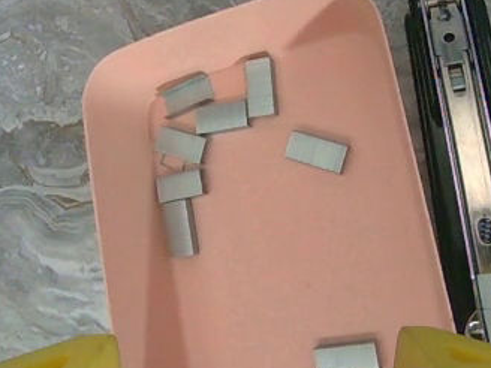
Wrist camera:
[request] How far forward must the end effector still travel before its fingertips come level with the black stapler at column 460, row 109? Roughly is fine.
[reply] 12cm
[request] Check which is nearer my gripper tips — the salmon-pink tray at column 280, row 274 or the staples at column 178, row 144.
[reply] the salmon-pink tray
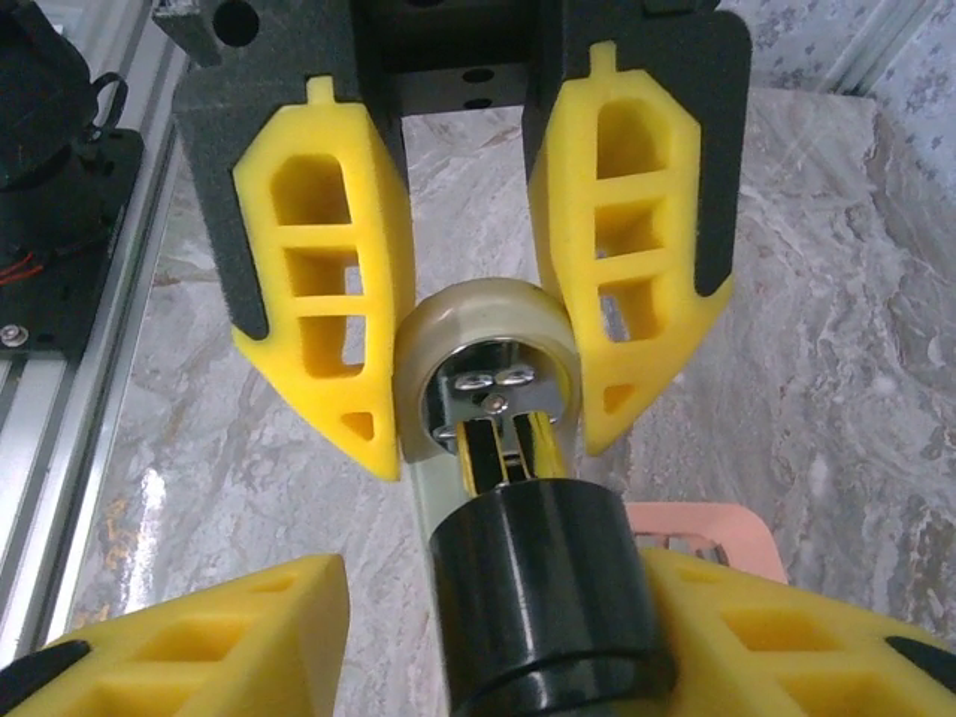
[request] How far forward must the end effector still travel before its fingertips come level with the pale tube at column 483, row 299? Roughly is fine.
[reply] 3cm
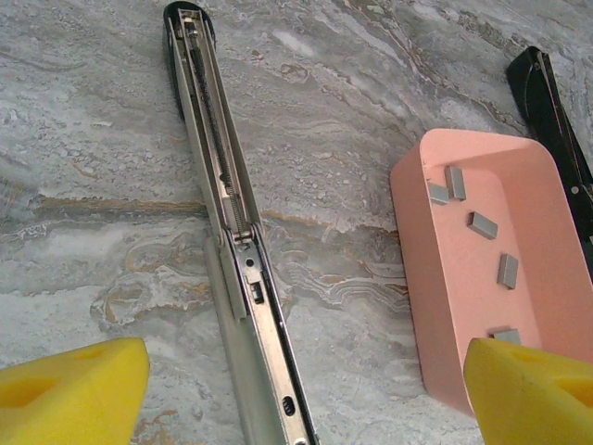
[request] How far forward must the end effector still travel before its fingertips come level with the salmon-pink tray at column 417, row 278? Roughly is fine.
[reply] 13cm
